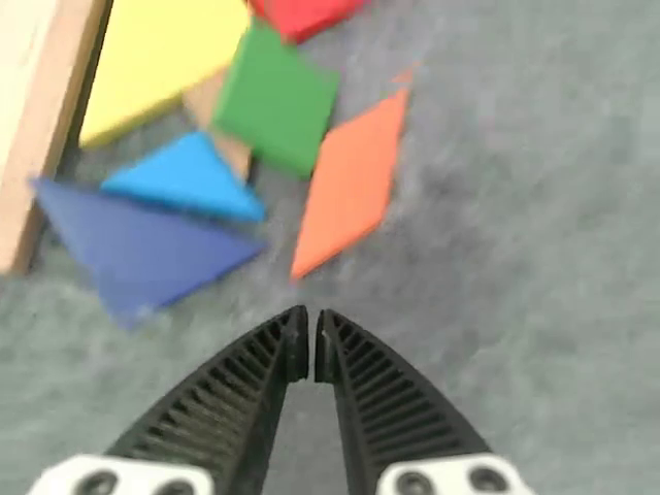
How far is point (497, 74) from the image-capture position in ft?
0.614

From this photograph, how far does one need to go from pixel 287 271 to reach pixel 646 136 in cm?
16.4

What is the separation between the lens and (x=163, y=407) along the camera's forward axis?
0.283ft

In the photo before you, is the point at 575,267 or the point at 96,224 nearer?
the point at 96,224

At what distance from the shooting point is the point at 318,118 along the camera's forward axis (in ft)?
0.513

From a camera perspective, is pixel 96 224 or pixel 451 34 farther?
pixel 451 34

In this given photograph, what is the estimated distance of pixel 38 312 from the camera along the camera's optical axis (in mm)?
134

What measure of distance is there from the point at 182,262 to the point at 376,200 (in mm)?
63

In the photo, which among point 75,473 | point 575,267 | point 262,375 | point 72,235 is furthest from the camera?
point 575,267

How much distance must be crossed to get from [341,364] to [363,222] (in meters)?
0.056

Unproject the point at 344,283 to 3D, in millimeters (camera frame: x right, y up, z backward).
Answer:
(7, -14, -157)

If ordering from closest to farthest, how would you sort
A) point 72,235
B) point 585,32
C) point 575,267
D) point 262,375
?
point 262,375, point 72,235, point 575,267, point 585,32

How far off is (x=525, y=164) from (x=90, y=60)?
0.159 metres

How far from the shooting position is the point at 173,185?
139 millimetres

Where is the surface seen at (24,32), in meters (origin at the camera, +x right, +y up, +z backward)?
(-0.094, 0.066, -0.147)

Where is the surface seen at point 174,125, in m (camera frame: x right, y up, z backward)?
(-0.049, 0.038, -0.155)

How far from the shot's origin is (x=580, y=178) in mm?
187

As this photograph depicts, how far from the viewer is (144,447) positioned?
8.0cm

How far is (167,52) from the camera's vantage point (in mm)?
148

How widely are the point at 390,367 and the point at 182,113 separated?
108 millimetres

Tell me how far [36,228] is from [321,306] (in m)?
0.087

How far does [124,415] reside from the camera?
13.4 cm

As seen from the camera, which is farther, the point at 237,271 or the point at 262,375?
the point at 237,271
